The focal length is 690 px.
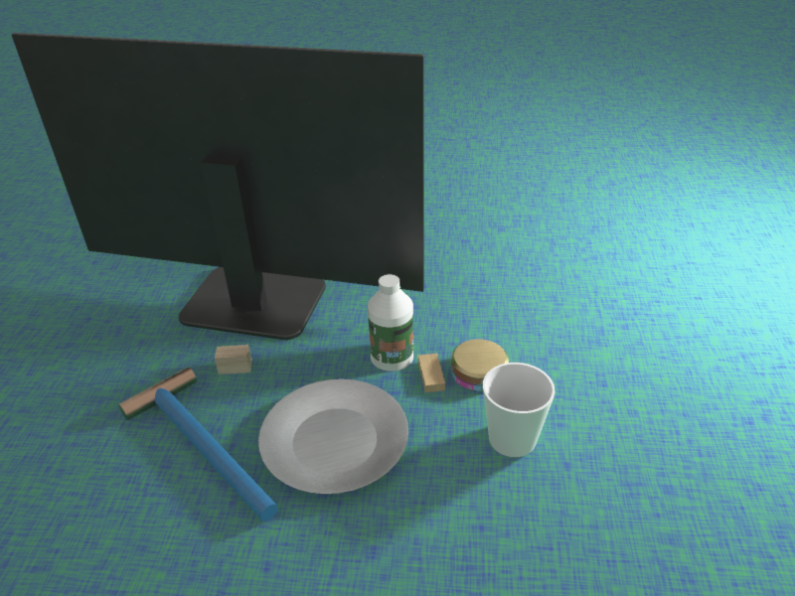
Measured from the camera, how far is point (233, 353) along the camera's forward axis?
1.04 meters

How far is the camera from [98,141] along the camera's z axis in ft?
3.47

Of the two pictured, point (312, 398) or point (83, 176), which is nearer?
point (312, 398)

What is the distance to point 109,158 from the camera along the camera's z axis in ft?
3.52

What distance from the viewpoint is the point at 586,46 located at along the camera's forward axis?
7.384 feet

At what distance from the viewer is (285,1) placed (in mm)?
2786

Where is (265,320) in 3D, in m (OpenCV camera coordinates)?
(-0.219, 0.037, 1.139)

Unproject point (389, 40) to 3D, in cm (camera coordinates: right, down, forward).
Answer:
(-2.9, -88.5, 235.0)

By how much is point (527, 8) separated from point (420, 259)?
194.4 centimetres

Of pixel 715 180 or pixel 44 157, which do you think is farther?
pixel 44 157

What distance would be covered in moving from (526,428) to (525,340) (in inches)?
10.08

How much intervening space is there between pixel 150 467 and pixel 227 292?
0.37m

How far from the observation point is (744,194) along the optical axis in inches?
57.26

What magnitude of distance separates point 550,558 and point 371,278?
50.1 cm

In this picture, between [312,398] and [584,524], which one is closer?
[584,524]

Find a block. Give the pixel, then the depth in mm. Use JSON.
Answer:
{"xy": [431, 372], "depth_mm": 1022}

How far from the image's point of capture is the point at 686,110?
181.2 cm

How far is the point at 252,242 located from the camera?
3.574ft

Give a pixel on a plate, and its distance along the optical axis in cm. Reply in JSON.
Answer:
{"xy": [333, 436], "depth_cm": 94.3}
